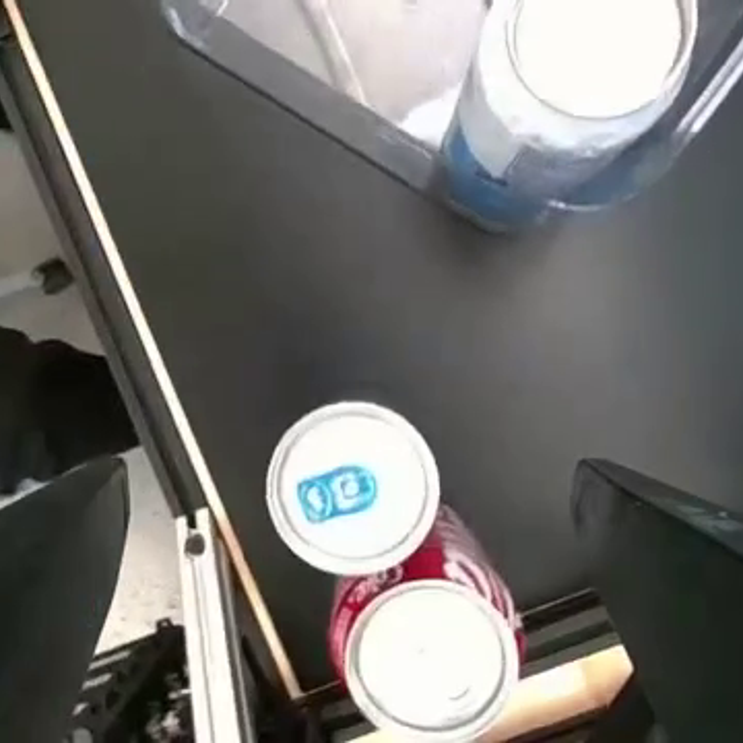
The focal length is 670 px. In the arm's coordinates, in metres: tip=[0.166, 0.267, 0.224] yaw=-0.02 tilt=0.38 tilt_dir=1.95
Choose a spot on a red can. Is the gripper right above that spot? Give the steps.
Red can: at (428, 640)
Going straight down, the gripper lands at: (369, 434)
Error right in the picture ≈ 0.018 m
Error up in the picture ≈ -0.065 m
Picture right, in the arm's axes = (cos(yaw), sin(yaw)) = (cos(-0.02), sin(-0.02)) = (1.000, -0.020)
Picture up, in the arm's axes = (-sin(yaw), cos(yaw)) = (0.020, 1.000)
Move = error right × picture right + error up × picture up = 0.018 × (1.000, -0.020) + (-0.065) × (0.020, 1.000) = (0.017, -0.065) m
New position = tip + move = (0.166, 0.267) + (0.017, -0.065) = (0.183, 0.202) m
Distance to move = √(0.017² + (-0.065)²) = 0.067 m
Lined up (within 0.02 m)? 0.067 ≥ 0.02, so no
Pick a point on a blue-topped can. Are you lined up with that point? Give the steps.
Blue-topped can: at (351, 492)
Going straight down, the gripper lands at: (369, 434)
Error right in the picture ≈ -0.005 m
Error up in the picture ≈ -0.016 m
Picture right, in the arm's axes = (cos(yaw), sin(yaw)) = (cos(-0.02), sin(-0.02)) = (1.000, -0.020)
Picture up, in the arm's axes = (-sin(yaw), cos(yaw)) = (0.020, 1.000)
Move = error right × picture right + error up × picture up = -0.005 × (1.000, -0.020) + (-0.016) × (0.020, 1.000) = (-0.005, -0.016) m
New position = tip + move = (0.166, 0.267) + (-0.005, -0.016) = (0.161, 0.251) m
Distance to move = √((-0.005)² + (-0.016)²) = 0.017 m
Lined up (within 0.02 m)? 0.017 < 0.02, so yes
